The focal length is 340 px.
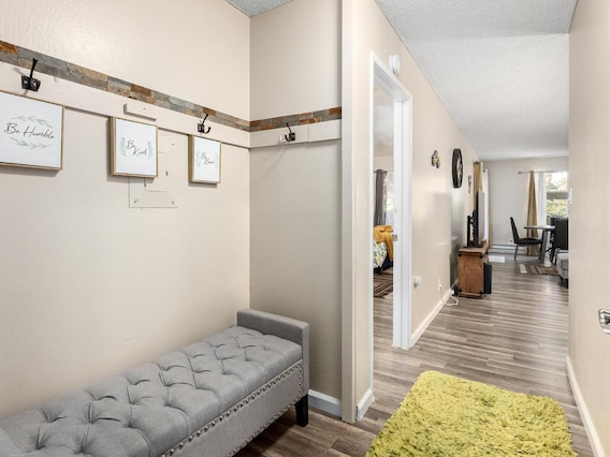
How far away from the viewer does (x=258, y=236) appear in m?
2.21

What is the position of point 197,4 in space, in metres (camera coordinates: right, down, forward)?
(-0.59, -1.22, 1.87)

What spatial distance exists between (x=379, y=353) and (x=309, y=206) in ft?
4.93

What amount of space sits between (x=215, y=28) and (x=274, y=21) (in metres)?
0.38

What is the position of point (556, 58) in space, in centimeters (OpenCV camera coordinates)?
(221, -149, 290)

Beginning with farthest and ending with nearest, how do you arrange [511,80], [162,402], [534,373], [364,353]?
[511,80] > [534,373] > [364,353] > [162,402]

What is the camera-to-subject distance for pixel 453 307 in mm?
4038

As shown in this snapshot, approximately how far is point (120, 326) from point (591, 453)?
2275 millimetres

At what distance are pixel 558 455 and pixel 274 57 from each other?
2593mm

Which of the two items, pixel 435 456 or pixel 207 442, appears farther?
pixel 435 456

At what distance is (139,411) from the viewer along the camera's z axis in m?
1.16

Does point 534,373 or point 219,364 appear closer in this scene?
point 219,364

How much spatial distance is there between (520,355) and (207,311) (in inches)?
96.4

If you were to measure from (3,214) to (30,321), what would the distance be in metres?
0.40

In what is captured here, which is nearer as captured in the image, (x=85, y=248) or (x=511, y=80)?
(x=85, y=248)

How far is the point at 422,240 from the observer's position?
129 inches

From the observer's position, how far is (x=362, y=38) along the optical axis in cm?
192

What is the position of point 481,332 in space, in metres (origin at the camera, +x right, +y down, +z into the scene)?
(1.69, 0.99, 3.19)

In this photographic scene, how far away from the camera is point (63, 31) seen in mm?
1349

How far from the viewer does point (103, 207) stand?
1.48 meters

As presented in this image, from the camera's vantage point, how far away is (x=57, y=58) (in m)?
1.34

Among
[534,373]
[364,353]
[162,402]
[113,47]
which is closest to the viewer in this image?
[162,402]

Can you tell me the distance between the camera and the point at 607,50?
1.38 m
